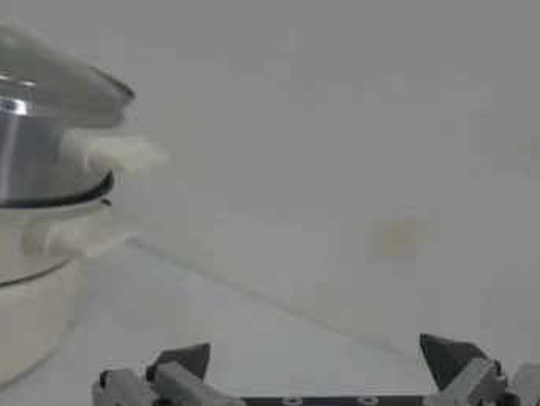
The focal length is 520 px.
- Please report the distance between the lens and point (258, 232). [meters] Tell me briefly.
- The camera is 0.664 metres from point (258, 232).
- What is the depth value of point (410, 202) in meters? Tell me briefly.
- Depth: 0.612 metres.
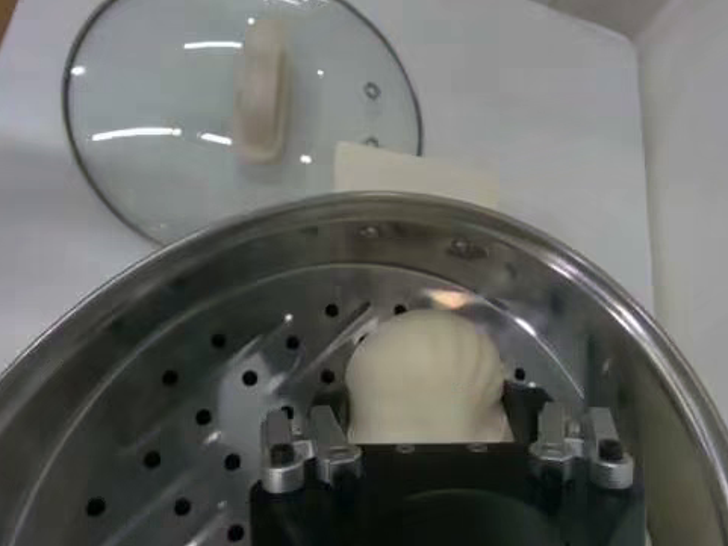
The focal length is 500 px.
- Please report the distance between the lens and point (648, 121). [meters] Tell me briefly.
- The camera is 0.539 metres from point (648, 121).
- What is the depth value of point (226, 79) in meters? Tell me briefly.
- Depth: 0.435 metres.
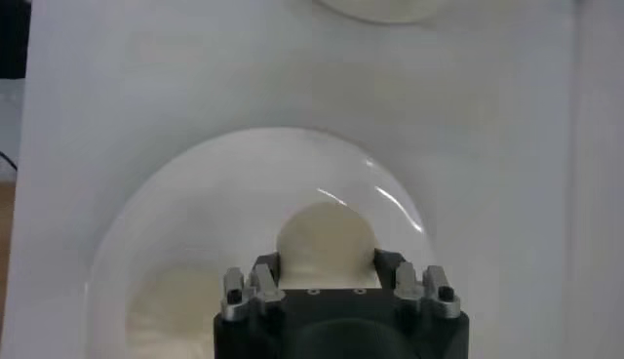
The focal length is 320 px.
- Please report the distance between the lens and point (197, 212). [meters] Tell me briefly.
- The camera is 0.276 metres from point (197, 212).
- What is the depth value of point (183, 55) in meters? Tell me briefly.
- Depth: 0.285 metres.
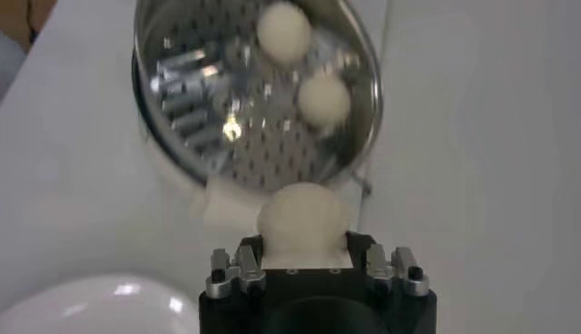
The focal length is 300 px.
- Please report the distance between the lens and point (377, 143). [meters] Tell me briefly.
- The camera is 0.669 metres from point (377, 143).
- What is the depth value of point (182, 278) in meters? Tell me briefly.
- Depth: 0.443 metres.
